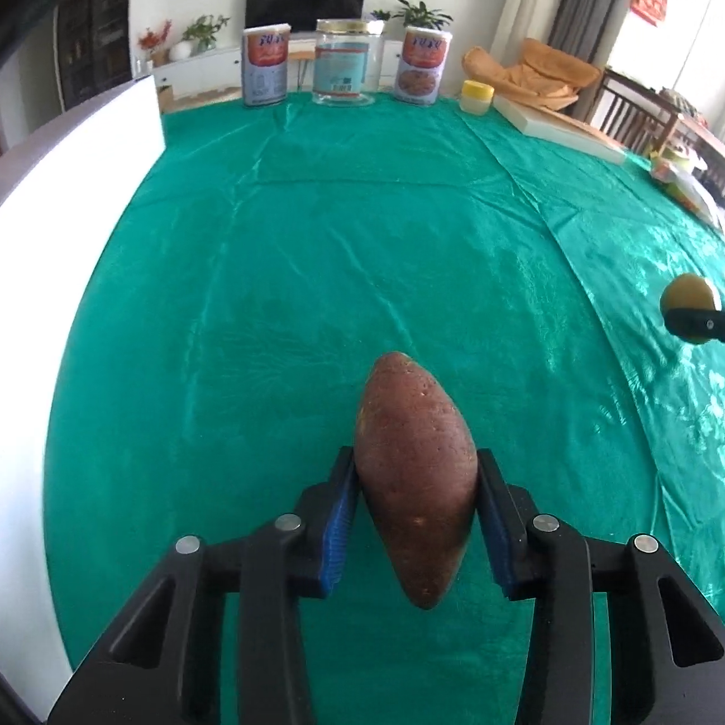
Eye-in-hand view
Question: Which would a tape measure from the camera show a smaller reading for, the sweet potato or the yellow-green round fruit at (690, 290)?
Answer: The sweet potato.

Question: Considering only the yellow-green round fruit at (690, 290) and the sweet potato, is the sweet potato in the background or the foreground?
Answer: The foreground.

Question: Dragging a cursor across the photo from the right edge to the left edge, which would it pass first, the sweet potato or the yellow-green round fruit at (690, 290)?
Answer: The yellow-green round fruit.

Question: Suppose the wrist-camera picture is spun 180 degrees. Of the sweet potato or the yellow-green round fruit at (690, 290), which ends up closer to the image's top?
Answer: The sweet potato.

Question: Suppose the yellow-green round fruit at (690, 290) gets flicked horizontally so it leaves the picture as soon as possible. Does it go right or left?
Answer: Right.

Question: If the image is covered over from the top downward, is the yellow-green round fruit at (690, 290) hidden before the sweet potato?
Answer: Yes.

